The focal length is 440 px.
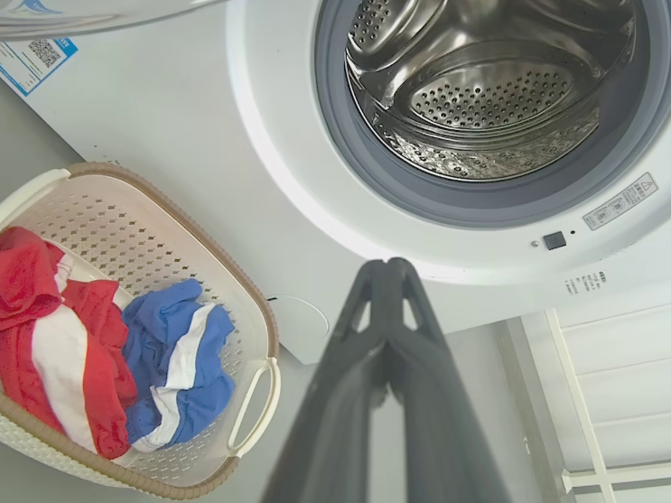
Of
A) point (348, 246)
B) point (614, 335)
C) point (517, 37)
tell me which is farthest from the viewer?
point (614, 335)

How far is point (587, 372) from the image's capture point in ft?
5.793

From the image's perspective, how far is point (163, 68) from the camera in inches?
17.96

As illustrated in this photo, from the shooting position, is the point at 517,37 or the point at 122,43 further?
the point at 517,37

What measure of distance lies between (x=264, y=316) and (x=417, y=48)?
52.8cm

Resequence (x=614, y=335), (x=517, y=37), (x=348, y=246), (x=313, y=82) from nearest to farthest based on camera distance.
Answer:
(x=313, y=82), (x=348, y=246), (x=517, y=37), (x=614, y=335)

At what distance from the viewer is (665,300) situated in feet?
5.313

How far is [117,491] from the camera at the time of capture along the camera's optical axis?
51.5 cm

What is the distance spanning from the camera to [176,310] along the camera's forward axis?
525 millimetres

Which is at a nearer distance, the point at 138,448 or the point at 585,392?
the point at 138,448

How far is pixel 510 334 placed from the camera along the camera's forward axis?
180.5 centimetres

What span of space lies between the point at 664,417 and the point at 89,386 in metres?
1.946

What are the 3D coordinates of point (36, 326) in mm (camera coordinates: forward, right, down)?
(390, -238, 60)

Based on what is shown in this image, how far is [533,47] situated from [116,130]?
0.636 m

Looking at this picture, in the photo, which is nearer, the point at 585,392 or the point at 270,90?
the point at 270,90

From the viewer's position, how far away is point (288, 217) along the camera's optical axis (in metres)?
0.549

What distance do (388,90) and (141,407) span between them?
64.6 centimetres

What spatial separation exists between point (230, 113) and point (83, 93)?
0.535 ft

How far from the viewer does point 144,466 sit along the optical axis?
0.481 m

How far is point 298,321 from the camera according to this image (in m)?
0.687

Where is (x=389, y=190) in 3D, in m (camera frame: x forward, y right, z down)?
(0.510, 0.062, -0.070)

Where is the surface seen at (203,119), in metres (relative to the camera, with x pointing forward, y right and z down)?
(0.486, -0.137, -0.138)

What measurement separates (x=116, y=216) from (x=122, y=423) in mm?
208
